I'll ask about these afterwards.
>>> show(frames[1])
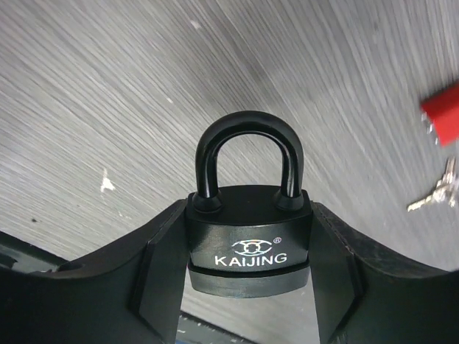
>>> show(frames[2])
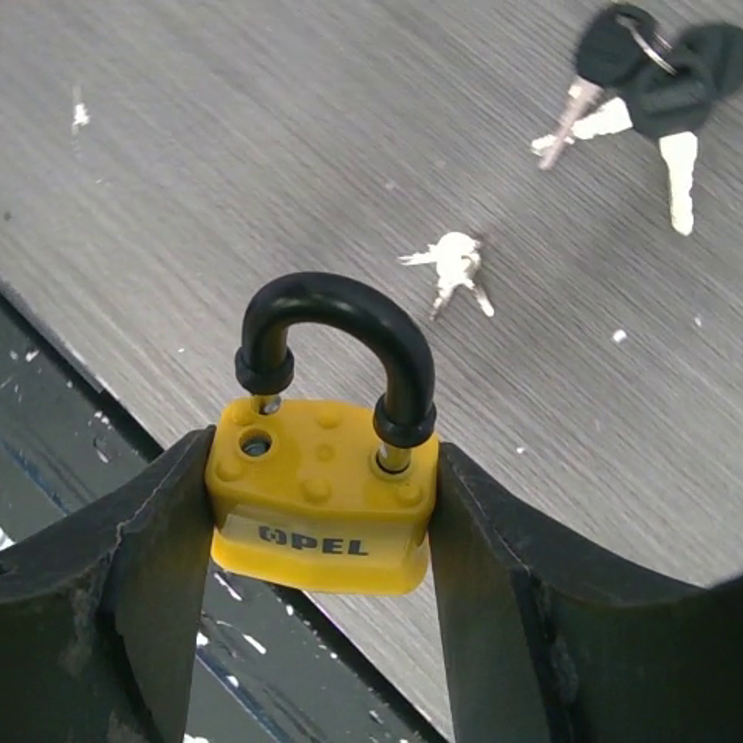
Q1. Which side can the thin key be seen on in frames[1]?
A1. Right

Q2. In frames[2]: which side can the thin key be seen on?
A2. Right

